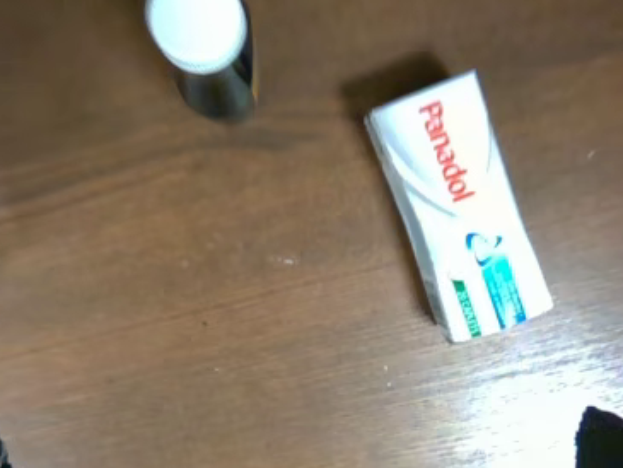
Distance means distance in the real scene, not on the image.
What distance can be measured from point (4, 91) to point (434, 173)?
223 mm

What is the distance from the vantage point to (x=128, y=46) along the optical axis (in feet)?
0.917

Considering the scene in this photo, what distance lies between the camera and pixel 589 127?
0.299 m

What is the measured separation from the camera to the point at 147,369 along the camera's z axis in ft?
0.983

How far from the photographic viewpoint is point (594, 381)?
0.316 metres

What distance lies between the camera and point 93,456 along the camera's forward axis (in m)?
0.304

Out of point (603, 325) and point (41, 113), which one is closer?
point (41, 113)

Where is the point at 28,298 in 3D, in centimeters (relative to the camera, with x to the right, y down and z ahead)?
(-15.5, 3.5, 29.1)

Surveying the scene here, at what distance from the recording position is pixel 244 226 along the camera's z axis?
29.4cm

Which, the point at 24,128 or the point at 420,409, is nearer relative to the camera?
the point at 24,128

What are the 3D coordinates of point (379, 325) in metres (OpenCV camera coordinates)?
(0.037, 0.050, 0.305)

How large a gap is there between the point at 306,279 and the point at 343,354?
0.154 ft

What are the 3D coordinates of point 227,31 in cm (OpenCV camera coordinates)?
(-2.7, -6.4, 17.5)

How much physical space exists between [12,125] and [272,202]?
0.142 meters

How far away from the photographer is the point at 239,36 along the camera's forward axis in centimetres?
17.8

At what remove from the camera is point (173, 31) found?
0.172 m

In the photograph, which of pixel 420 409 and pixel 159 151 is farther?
pixel 420 409

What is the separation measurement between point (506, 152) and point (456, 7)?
78 millimetres

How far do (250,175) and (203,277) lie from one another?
60 mm

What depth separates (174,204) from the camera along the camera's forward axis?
29.0 centimetres

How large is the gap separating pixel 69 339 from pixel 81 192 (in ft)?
0.268
